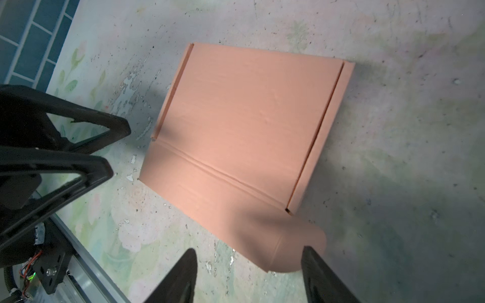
Question: sideways and vertical correction to aim the gripper at the paper box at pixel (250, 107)? A rough figure will do. Reply in plain English.
Answer: You'd go 0 cm right and 6 cm up.

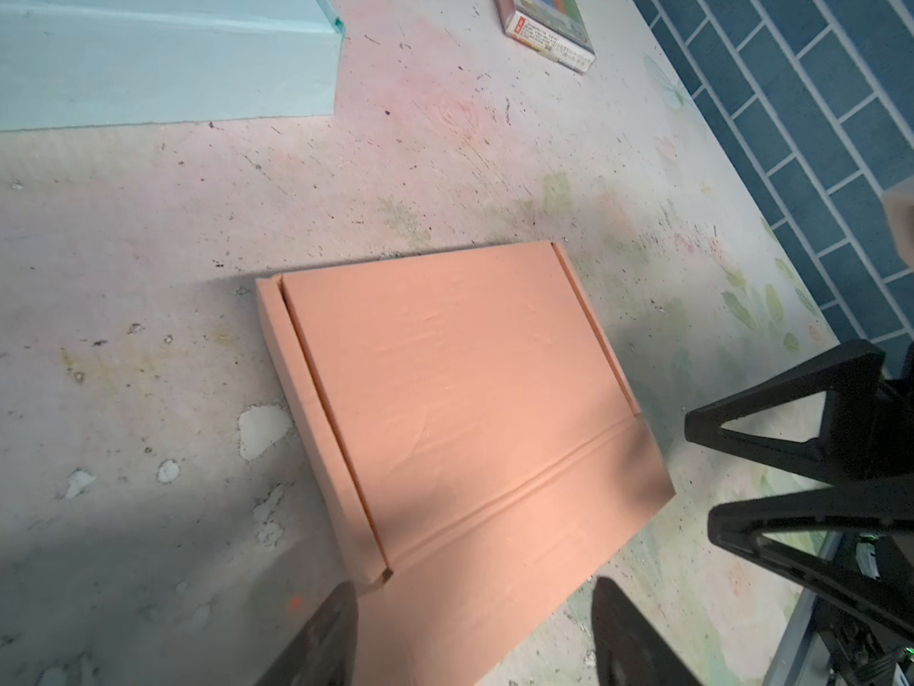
Question: sideways and vertical correction to aim the gripper at the light blue box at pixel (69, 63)? A rough figure will do. Reply in plain English.
Answer: You'd go 15 cm left and 12 cm up.

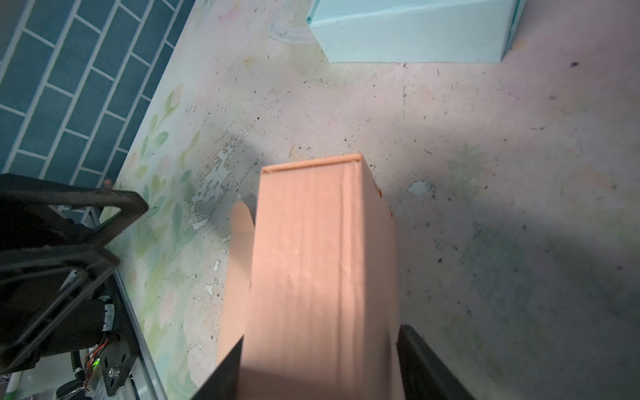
Question: sideways and vertical correction to aim the gripper at the light blue box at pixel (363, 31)? A rough figure will do. Reply in plain English.
Answer: You'd go 3 cm right and 13 cm up.

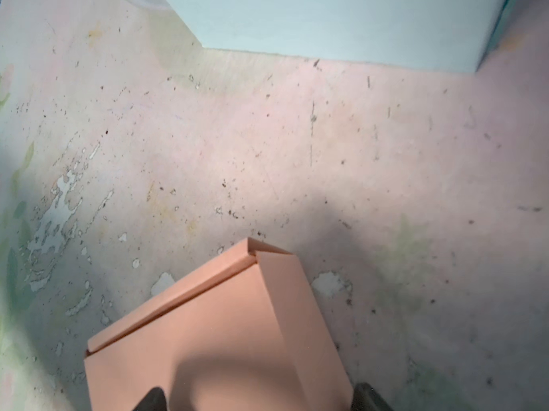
Question: sideways and vertical correction to aim the gripper at the orange box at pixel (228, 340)? A rough figure will do. Reply in plain English.
Answer: You'd go 1 cm left and 2 cm up.

